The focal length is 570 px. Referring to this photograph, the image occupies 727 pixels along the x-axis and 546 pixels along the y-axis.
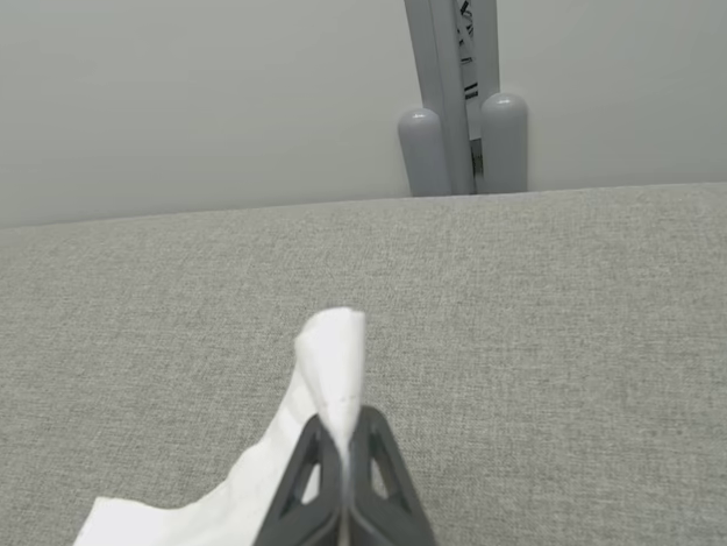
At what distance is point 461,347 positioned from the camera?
0.677 ft

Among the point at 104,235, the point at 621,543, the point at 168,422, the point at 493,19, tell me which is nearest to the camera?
the point at 621,543

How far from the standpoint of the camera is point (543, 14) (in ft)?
1.432

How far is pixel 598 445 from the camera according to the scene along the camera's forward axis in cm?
17.1

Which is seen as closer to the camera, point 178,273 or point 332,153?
point 178,273

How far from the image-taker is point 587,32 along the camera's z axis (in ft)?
1.444

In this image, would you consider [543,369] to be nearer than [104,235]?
Yes

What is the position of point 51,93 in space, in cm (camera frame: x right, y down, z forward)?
(-29.6, -17.0, 54.0)

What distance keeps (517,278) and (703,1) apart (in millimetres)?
310

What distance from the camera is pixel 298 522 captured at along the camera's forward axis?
71mm

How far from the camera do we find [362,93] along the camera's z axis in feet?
1.643

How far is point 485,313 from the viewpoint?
0.215 metres

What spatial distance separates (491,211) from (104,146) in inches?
18.39

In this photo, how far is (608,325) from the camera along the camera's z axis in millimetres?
202

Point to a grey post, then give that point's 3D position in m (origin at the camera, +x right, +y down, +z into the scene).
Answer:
[454,51], at (0.070, -0.172, 0.468)

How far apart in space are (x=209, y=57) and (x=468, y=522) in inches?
17.46

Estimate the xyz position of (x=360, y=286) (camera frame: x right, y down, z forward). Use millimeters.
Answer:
(-2, 6, 238)

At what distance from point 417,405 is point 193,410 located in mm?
85
